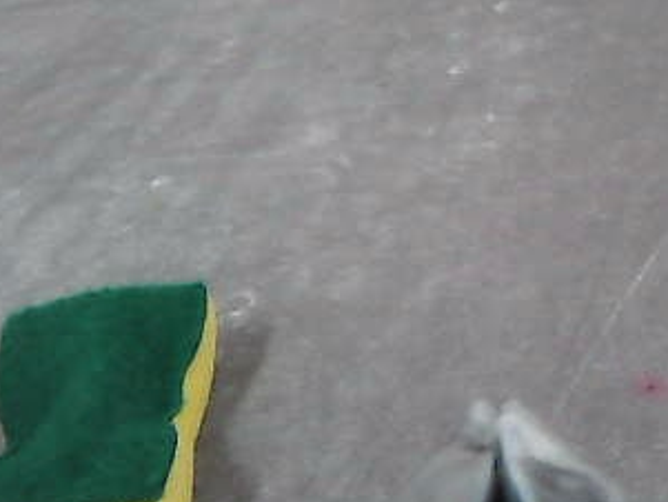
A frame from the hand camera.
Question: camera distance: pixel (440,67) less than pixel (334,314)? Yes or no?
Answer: no

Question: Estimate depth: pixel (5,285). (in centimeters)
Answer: 44.6

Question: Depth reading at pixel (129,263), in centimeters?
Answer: 43.8

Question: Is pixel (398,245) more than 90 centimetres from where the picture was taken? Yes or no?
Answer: no

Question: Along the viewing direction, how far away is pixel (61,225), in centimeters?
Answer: 48.0

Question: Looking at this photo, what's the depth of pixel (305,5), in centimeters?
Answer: 66.3

